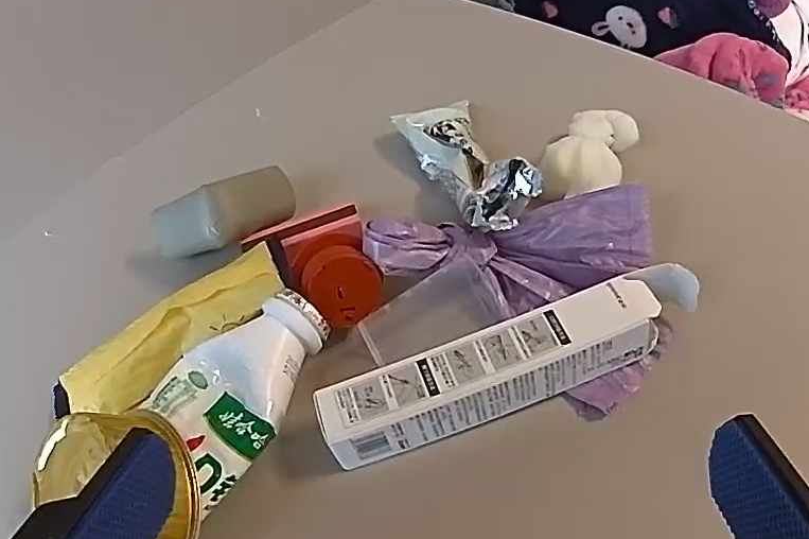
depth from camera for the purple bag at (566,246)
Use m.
about 0.305 metres
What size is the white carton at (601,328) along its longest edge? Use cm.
about 14.7 centimetres
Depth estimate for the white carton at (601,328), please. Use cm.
about 26.0 centimetres
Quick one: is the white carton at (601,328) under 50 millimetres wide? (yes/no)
yes
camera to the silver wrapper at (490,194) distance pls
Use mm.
about 313 millimetres
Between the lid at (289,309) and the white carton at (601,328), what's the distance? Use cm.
about 13.2 centimetres
